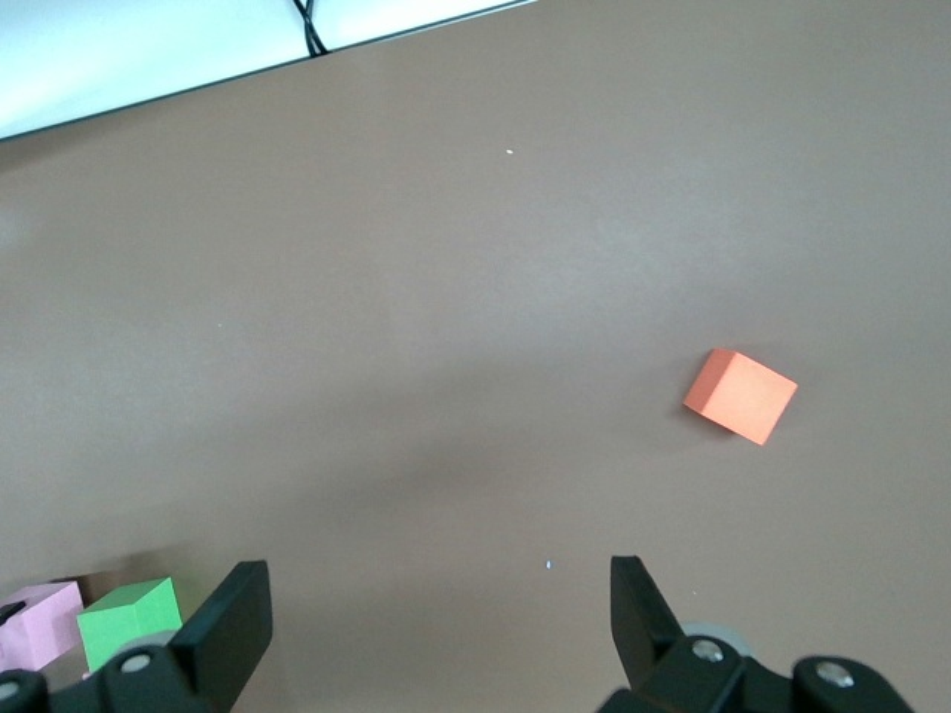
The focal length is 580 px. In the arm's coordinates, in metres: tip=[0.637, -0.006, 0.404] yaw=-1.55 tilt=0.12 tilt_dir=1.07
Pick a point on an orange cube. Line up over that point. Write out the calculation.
Orange cube: pixel (740, 394)
Going straight down, the gripper lands at: (507, 396)
Offset right in the image ≈ 0.202 m
Offset up in the image ≈ 0.009 m
Image right, in the arm's axes = (cos(yaw), sin(yaw)) = (cos(-1.55), sin(-1.55)) = (0.021, -1.000)
Image up, in the arm's axes = (-sin(yaw), cos(yaw)) = (1.000, 0.021)
Move = offset right × image right + offset up × image up = 0.202 × (0.021, -1.000) + 0.009 × (1.000, 0.021) = (0.013, -0.202) m
Goal = tip + move = (0.637, -0.006) + (0.013, -0.202) = (0.650, -0.208) m
Distance to move = √(0.013² + (-0.202)²) = 0.202 m
Lined up to begin with (within 0.02 m)? 0.202 ≥ 0.02, so no
